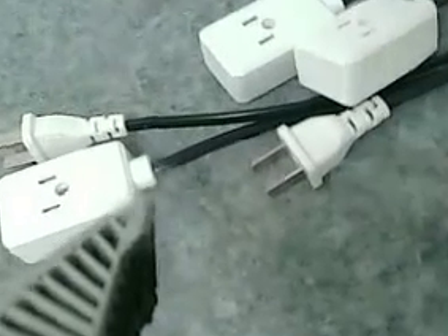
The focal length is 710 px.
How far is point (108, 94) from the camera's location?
0.292 m

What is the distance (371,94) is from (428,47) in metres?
0.029

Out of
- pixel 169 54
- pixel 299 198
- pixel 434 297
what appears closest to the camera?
pixel 434 297

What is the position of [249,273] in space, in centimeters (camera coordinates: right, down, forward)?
(0.8, 3.5, 24.3)

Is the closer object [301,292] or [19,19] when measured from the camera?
[301,292]

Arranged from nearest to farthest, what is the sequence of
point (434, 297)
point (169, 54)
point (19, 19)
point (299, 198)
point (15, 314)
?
point (15, 314), point (434, 297), point (299, 198), point (169, 54), point (19, 19)

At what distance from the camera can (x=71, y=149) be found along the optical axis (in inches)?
10.61

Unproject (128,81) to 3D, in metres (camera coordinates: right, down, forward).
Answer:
(-0.039, -0.035, 0.292)

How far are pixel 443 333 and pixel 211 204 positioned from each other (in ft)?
0.286

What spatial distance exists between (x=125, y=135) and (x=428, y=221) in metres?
0.113

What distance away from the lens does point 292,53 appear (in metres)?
0.259

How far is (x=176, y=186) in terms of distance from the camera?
26.4 cm

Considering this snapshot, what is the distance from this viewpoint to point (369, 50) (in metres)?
0.239

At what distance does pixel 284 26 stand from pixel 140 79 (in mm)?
66

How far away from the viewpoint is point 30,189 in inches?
10.08

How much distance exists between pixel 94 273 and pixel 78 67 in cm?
21.2

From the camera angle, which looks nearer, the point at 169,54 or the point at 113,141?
the point at 113,141

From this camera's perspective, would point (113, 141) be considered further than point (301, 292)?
Yes

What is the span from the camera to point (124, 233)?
0.111 m

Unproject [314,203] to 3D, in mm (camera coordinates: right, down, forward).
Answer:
(31, 12, 249)

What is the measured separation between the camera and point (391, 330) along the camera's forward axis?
0.225 meters

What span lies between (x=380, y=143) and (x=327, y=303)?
60 mm

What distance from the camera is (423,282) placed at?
0.750 ft
